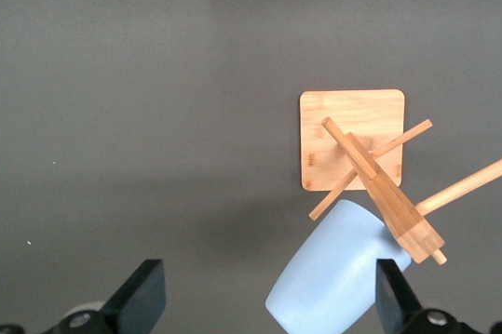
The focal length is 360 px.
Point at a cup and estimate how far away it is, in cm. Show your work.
Pixel: (324, 289)
Endpoints: (285, 329), (383, 222)
Size in the image = √((383 − 285)² + (329 − 222)²) = 145 px
True size ≈ 10.7 cm
Depth = focal length × true size ÷ size in the image = 360 × 10.7 ÷ 145 = 26.6 cm
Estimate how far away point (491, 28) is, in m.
0.549
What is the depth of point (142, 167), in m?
0.597
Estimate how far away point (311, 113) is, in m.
0.567
